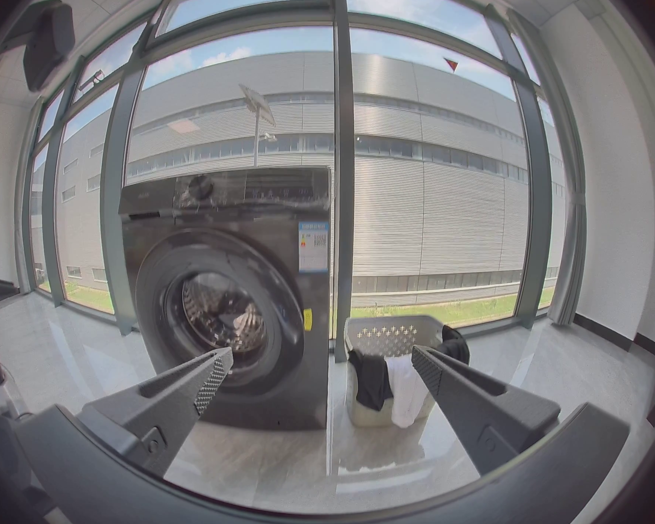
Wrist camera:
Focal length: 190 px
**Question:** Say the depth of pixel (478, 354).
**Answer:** 944 mm

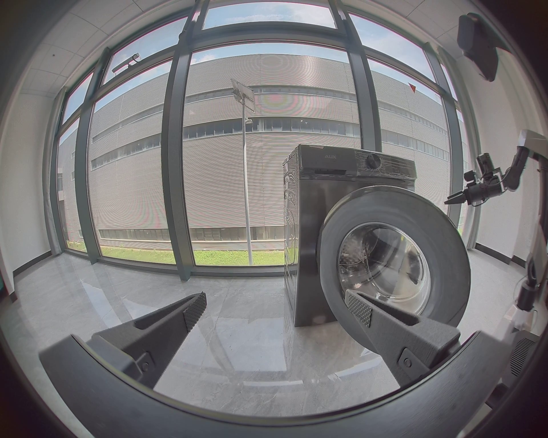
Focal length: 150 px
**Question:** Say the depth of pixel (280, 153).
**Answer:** 1052 mm

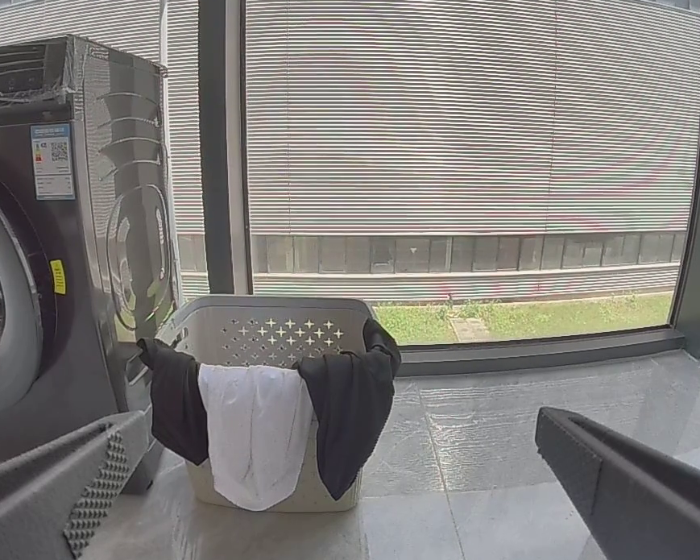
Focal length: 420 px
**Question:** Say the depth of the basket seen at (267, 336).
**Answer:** 916 mm

